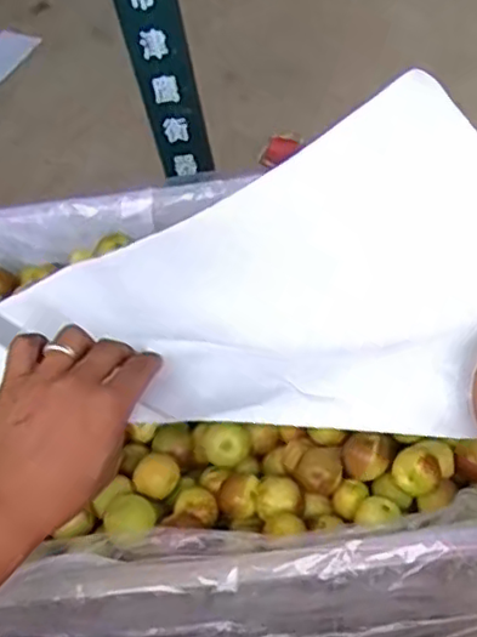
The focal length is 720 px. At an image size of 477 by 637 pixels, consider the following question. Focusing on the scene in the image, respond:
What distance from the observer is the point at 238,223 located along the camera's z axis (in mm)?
488

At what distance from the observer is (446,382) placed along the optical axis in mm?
492

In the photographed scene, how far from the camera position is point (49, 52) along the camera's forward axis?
164.0cm

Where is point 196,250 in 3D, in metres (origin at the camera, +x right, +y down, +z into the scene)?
(-0.030, -0.048, 0.511)

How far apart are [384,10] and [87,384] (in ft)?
4.77

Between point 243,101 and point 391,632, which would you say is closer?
point 391,632

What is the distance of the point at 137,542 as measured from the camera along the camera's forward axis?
537 mm

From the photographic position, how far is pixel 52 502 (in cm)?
42.5

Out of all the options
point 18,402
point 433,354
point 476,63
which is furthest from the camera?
point 476,63

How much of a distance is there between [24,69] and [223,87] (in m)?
0.48

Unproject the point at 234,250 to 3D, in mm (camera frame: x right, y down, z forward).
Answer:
(-2, -48, 504)

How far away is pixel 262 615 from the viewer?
62.0 cm

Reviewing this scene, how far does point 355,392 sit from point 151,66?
1.713 ft

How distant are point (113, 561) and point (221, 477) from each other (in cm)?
11.4

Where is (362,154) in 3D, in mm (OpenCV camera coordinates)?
(81, -107, 466)

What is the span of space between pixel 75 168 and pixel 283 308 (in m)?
1.06

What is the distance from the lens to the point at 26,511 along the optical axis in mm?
417

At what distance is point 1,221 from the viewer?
71.8cm

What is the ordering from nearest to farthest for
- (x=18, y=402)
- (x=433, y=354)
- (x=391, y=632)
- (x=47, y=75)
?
(x=18, y=402) < (x=433, y=354) < (x=391, y=632) < (x=47, y=75)

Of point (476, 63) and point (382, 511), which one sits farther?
point (476, 63)

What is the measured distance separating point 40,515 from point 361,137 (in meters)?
0.30

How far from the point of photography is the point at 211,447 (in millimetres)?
601
